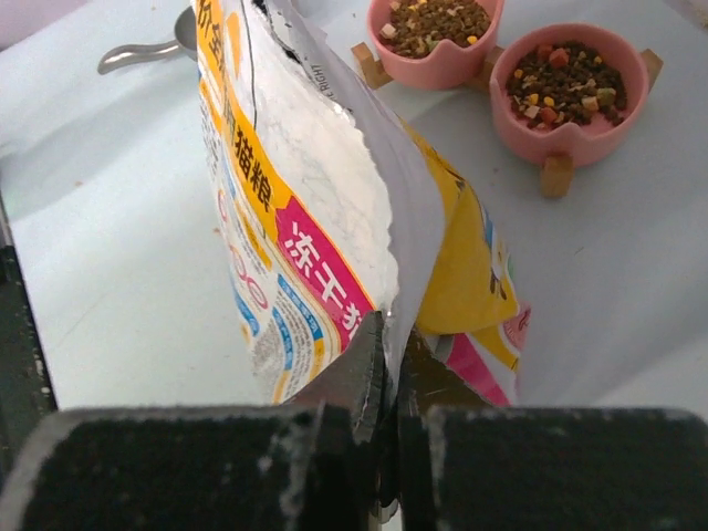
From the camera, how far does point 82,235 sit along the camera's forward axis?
0.52 meters

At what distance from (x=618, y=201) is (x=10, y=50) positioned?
760 mm

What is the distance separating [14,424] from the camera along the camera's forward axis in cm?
45.4

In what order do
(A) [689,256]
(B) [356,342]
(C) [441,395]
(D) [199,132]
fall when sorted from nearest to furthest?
1. (C) [441,395]
2. (B) [356,342]
3. (A) [689,256]
4. (D) [199,132]

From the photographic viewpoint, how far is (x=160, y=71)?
58.1 cm

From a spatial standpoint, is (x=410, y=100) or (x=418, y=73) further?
(x=410, y=100)

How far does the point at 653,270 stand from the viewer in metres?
0.37

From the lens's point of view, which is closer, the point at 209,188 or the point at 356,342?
the point at 356,342

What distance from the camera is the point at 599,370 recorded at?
0.35 meters

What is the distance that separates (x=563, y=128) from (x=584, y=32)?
0.12 m

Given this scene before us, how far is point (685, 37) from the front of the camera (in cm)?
43.8

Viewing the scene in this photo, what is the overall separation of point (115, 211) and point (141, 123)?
11.2 cm

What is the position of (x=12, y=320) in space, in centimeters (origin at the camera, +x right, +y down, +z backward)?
(-33.6, 5.4, -49.6)

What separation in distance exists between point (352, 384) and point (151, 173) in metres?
0.50

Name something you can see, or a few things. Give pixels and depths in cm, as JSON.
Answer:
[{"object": "pink bowls", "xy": [574, 137], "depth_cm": 35.8}, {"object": "bag", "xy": [298, 221], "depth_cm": 15.6}]

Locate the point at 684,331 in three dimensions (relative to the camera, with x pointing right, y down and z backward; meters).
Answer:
(0.257, 0.051, -0.347)

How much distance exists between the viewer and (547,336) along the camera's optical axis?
0.37 meters

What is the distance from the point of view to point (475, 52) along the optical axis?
425 millimetres
